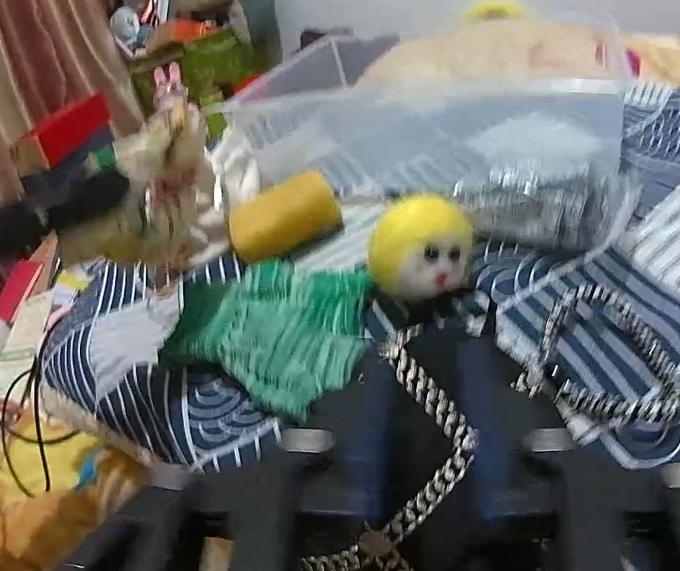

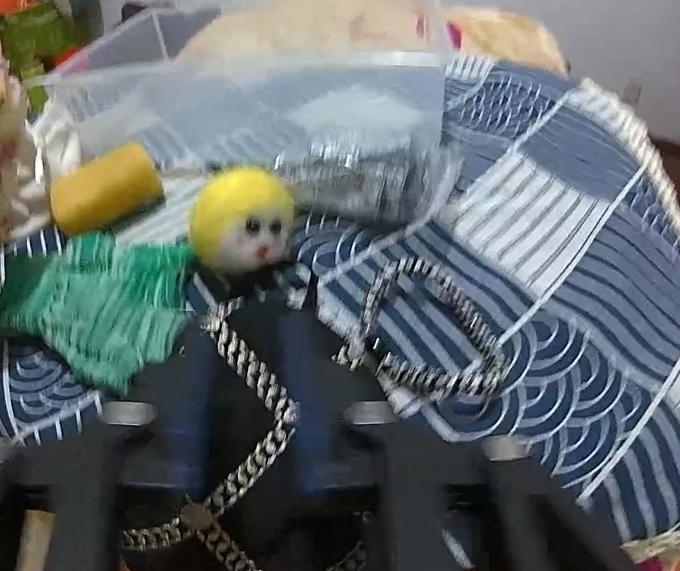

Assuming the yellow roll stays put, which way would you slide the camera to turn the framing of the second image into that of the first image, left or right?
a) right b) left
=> b)
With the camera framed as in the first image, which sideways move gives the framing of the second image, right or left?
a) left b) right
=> b)
